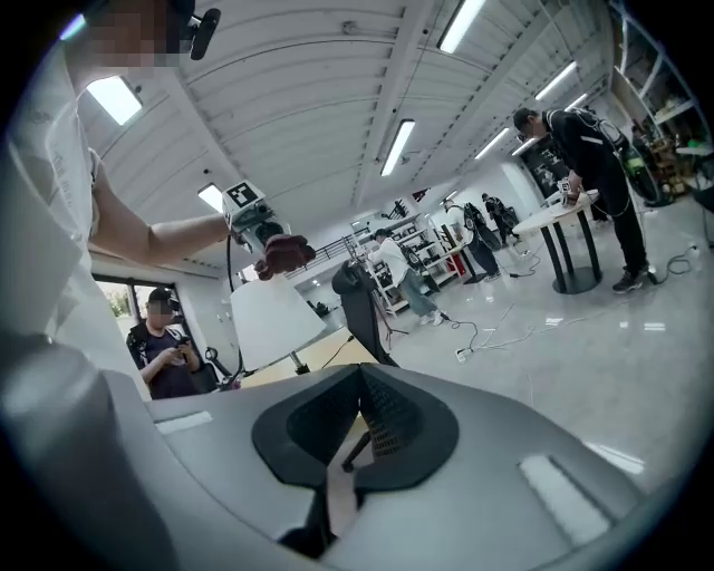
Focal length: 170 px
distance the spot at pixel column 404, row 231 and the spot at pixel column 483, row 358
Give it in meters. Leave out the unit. 3.410
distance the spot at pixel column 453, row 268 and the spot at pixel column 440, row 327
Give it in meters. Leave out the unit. 2.558
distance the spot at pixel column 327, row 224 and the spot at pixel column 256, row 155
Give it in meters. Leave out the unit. 2.535
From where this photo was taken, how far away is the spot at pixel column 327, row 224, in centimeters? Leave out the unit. 408.0
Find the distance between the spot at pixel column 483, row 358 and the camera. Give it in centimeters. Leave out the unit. 116.3
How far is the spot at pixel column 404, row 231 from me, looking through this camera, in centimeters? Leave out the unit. 397.3
